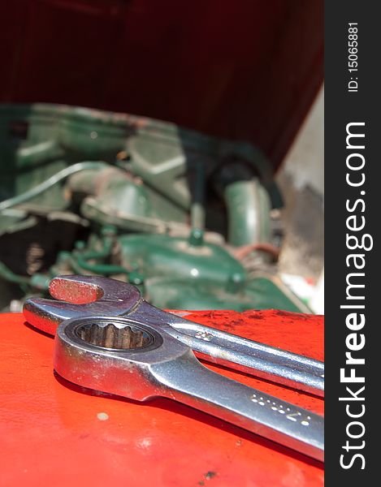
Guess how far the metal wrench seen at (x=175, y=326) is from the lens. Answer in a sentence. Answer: I'd estimate 34 centimeters.
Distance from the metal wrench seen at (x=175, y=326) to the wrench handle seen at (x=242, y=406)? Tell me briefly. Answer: Just about 6 centimeters.
